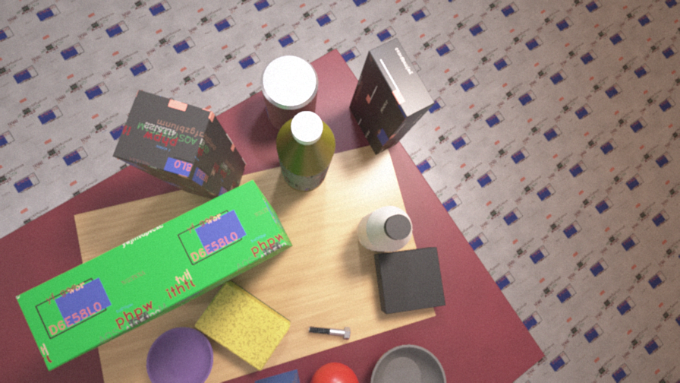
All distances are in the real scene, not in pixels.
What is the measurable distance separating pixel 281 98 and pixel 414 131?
0.95 metres

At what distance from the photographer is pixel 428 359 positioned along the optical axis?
0.53 meters

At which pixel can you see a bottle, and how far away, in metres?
(385, 229), 0.441 metres

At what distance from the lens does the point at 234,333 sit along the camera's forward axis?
1.634 ft

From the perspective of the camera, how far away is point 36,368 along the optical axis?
1.629 ft

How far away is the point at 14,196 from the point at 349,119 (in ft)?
3.95

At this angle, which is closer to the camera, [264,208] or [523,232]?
[264,208]

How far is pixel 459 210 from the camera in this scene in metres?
1.33

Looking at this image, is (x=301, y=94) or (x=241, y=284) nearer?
(x=301, y=94)

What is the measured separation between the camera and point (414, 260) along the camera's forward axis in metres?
0.54

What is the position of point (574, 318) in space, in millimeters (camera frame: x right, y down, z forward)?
(827, 445, 1316)

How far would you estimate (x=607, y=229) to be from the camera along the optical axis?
4.521ft

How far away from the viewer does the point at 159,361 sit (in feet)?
1.66

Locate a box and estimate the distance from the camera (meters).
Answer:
[152, 274], 0.264 meters

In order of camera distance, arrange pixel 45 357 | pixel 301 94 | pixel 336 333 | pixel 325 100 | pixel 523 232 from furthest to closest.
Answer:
1. pixel 523 232
2. pixel 325 100
3. pixel 336 333
4. pixel 301 94
5. pixel 45 357

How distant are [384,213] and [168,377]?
36.6 centimetres

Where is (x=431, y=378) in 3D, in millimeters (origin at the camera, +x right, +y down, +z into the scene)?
(131, 267, 534)

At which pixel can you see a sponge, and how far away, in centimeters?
(243, 324), 50.1 centimeters

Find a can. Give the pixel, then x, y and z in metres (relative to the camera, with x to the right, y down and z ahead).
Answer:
(288, 88), at (-0.065, -0.131, 0.475)

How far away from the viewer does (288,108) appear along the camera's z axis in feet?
1.56

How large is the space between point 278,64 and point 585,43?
1.52 m
